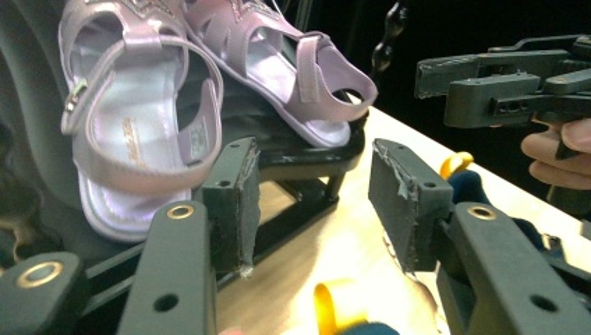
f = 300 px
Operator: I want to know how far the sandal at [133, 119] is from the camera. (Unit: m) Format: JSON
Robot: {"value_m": 0.175}
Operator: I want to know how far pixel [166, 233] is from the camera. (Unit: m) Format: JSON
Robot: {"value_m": 0.064}
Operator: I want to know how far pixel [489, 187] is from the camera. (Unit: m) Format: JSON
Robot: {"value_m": 0.449}
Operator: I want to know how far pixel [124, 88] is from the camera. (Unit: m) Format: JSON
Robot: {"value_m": 0.182}
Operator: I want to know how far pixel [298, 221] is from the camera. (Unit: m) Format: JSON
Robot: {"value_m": 0.312}
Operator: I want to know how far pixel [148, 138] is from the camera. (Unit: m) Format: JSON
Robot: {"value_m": 0.175}
